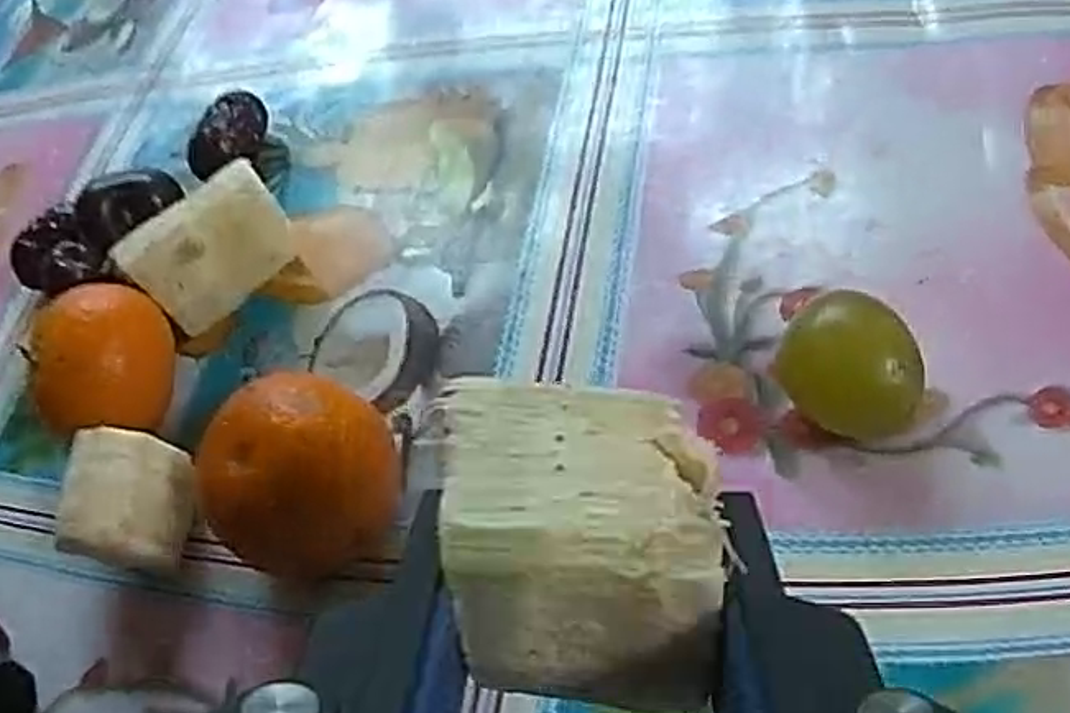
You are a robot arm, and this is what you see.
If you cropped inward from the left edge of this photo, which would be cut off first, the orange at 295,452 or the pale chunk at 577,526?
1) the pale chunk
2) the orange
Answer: 2
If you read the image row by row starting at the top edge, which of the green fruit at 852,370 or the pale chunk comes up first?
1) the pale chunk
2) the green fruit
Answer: 2
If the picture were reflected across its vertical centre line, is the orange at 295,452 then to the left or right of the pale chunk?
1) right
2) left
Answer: 1
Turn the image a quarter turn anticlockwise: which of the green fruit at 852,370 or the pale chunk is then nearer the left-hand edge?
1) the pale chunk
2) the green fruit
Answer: 2
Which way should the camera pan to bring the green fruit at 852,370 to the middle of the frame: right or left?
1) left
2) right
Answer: 2
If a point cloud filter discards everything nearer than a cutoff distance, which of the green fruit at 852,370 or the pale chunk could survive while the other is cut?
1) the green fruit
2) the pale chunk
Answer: 1
